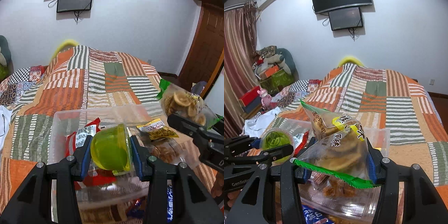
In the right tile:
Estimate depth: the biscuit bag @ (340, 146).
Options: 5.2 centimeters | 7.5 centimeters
7.5 centimeters
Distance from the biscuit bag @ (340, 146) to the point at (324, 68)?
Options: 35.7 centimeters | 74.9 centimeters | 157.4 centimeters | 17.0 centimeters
157.4 centimeters
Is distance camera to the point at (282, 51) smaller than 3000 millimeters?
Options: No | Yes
Yes
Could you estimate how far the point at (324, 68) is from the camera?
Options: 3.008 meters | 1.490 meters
1.490 meters
